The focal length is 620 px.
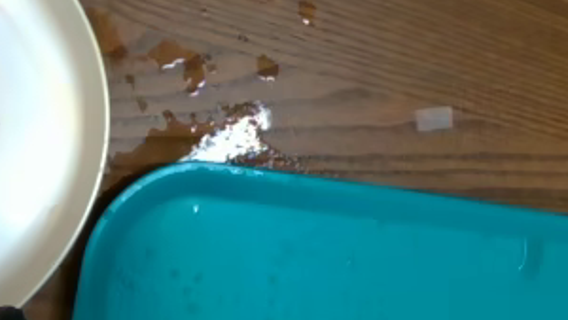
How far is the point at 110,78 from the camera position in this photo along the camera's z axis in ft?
0.91

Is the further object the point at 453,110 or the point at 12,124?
the point at 453,110

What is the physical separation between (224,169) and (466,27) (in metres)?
0.18

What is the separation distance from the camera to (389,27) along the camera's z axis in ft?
1.10

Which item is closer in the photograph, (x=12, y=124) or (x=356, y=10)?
(x=12, y=124)

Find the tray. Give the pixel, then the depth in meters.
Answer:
[385,311], 0.322 meters

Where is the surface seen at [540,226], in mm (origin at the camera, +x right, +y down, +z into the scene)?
(153, 39, 358)

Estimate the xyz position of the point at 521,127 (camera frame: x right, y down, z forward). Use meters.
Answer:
(0.146, -0.020, 0.368)

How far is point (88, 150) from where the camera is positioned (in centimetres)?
25.2

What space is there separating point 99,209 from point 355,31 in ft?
0.52

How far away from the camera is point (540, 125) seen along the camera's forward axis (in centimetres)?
37.4

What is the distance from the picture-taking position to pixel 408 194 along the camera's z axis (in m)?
0.32

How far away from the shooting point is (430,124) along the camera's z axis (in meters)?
0.34

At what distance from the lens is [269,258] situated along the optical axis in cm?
29.9

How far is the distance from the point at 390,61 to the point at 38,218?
0.631ft

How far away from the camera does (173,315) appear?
28.1cm

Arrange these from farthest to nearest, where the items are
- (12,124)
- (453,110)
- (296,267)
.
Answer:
(453,110), (296,267), (12,124)

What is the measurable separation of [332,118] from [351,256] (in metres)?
0.07
